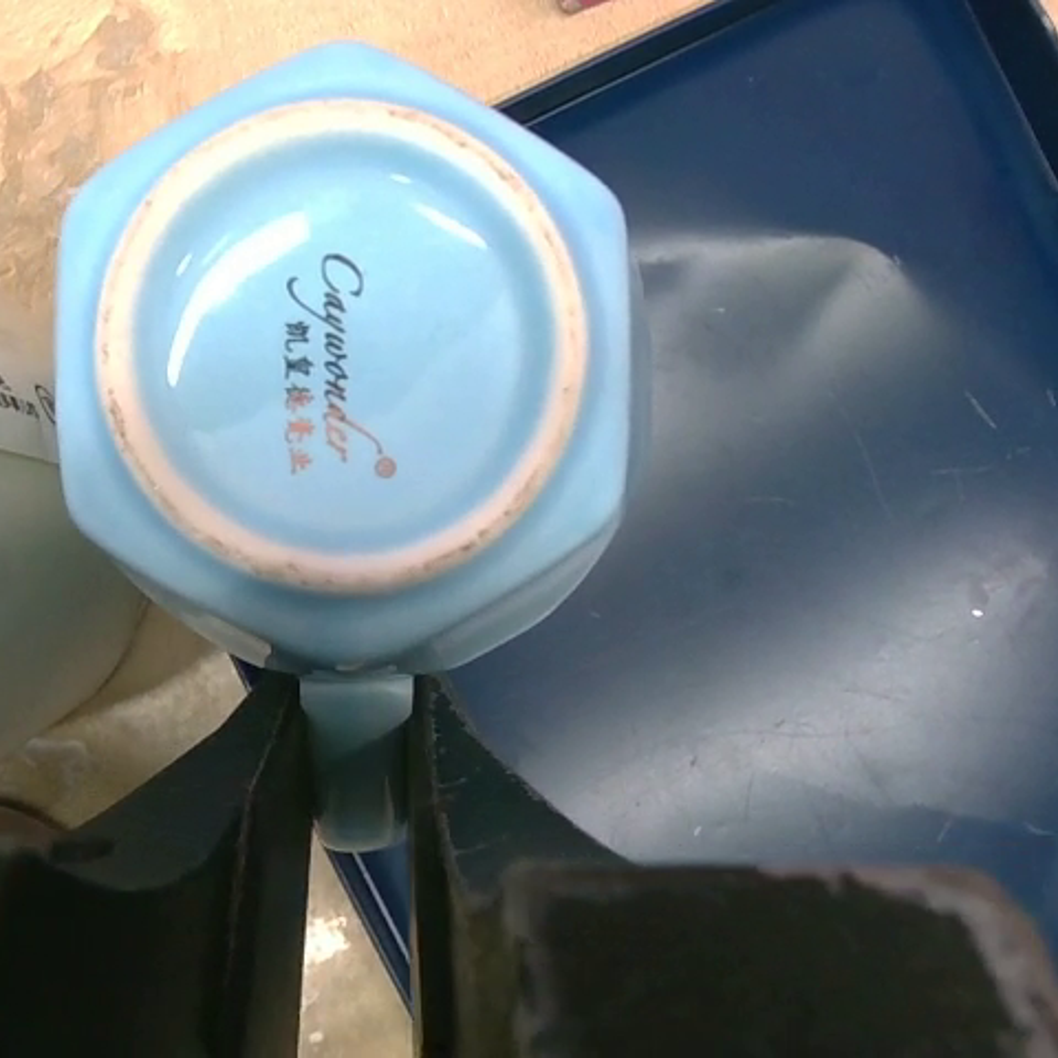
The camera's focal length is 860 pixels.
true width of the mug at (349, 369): 6.1 centimetres
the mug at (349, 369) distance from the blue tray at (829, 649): 15.5 centimetres
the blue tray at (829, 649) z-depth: 19.2 centimetres
